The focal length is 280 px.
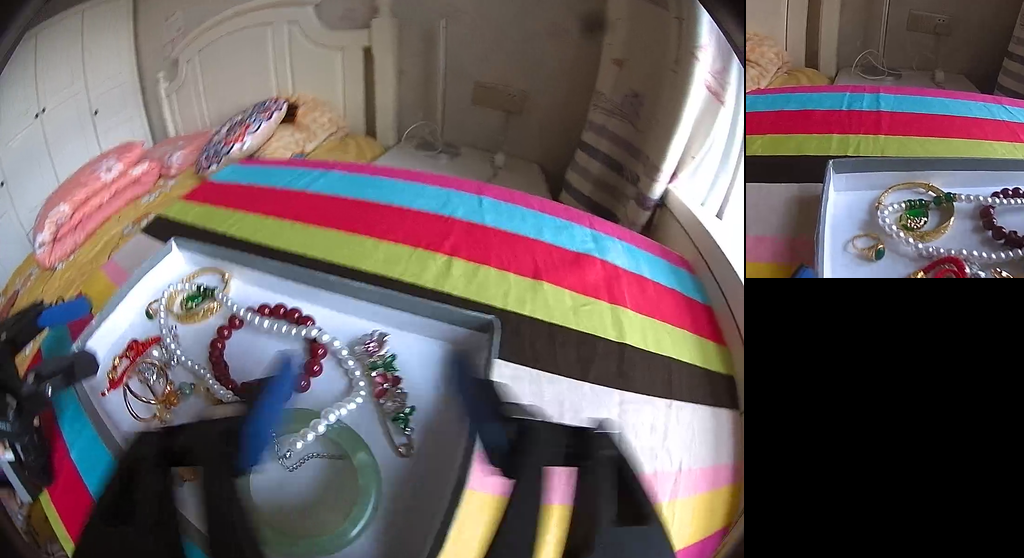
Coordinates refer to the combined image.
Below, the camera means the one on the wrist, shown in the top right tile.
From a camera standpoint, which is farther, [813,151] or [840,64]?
[840,64]

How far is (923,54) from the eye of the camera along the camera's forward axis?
1085 mm

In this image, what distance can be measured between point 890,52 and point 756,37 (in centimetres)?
53.1

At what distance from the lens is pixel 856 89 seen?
1.453ft

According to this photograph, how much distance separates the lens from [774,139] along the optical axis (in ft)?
0.991

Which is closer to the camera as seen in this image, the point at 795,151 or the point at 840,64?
the point at 795,151

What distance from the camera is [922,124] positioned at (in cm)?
35.2

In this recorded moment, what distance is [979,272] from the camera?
151 mm

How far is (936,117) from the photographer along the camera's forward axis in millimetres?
373

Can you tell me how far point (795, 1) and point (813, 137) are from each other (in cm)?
84.6

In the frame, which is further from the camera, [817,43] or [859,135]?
[817,43]

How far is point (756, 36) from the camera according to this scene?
917 mm

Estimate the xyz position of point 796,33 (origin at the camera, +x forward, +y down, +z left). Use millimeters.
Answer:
(980, -415, 349)

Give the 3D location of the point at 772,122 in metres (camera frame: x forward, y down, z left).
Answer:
(0.338, -0.026, 0.146)

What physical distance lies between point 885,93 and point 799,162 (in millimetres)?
212

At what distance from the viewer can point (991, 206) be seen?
20.4cm

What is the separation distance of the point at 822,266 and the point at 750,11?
1088 millimetres

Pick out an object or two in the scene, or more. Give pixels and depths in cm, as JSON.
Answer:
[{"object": "grey tray", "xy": [820, 256], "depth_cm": 13.7}]
